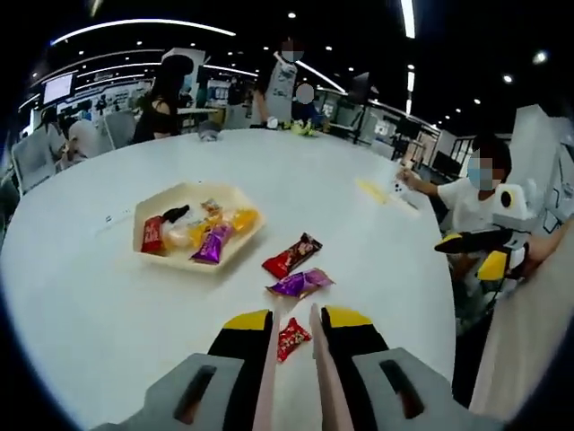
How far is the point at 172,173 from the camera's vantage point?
412mm

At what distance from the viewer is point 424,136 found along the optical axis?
4.445m

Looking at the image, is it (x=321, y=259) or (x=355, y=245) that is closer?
(x=321, y=259)

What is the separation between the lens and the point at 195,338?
0.475 feet

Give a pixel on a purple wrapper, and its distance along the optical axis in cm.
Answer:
[299,284], 21.5 cm

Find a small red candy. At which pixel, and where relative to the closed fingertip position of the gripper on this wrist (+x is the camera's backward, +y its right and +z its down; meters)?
(293, 338), offset (-0.041, 0.004, 0.068)

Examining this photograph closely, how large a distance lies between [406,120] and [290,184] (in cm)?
375.5

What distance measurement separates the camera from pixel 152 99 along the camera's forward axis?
60.8 centimetres

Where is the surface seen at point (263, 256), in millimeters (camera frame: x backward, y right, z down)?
(-264, -41, 50)

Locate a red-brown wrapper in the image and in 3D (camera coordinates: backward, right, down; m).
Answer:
(291, 257), at (-0.257, -0.001, 0.049)

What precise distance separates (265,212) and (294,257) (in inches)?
5.14

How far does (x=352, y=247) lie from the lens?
0.327m

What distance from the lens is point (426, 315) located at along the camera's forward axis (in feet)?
0.712

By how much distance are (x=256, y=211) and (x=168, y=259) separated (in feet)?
0.502

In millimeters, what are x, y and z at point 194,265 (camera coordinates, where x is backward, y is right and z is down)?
(-189, -110, 49)

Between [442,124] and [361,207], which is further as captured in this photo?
[442,124]

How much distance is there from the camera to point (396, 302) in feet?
0.773

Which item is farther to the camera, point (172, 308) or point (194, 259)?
point (194, 259)

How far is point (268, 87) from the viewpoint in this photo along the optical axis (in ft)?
3.920

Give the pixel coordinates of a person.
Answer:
(471, 193)

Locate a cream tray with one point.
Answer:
[142, 214]
